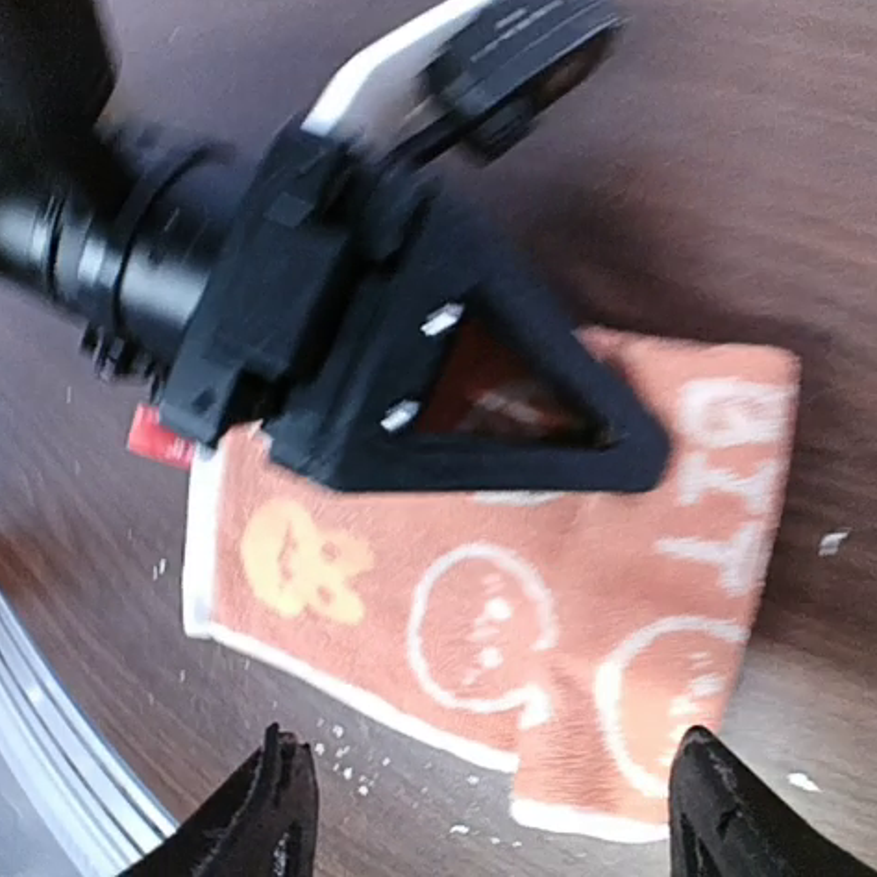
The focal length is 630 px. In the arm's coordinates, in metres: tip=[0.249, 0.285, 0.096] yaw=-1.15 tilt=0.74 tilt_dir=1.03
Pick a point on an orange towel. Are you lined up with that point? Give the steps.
Orange towel: pixel (546, 637)
Spot straight below the gripper: (603, 684)
Error right in the picture ≈ -0.016 m
Error up in the picture ≈ 0.011 m
Picture right, in the arm's axes = (cos(yaw), sin(yaw)) = (cos(-1.15), sin(-1.15)) = (0.408, -0.913)
Picture up, in the arm's axes = (-sin(yaw), cos(yaw)) = (0.913, 0.408)
Move = error right × picture right + error up × picture up = -0.016 × (0.408, -0.913) + 0.011 × (0.913, 0.408) = (0.004, 0.019) m
Goal = tip + move = (0.249, 0.285) + (0.004, 0.019) = (0.253, 0.304) m
Length of the move = √(0.004² + 0.019²) = 0.019 m
Lined up (within 0.02 m)? 0.019 < 0.02, so yes
